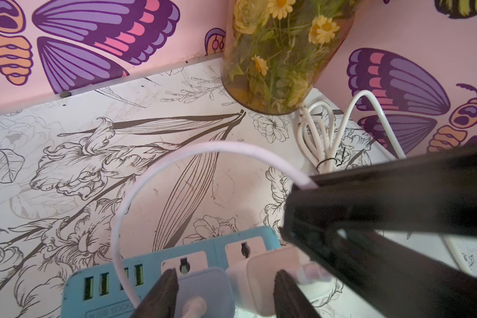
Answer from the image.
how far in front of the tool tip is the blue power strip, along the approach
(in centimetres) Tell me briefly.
1.3 cm more.
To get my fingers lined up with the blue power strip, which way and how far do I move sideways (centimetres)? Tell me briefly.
8.4 cm to the left, more or less.
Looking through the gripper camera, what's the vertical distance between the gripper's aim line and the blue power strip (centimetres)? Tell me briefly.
About 4.4 cm down.
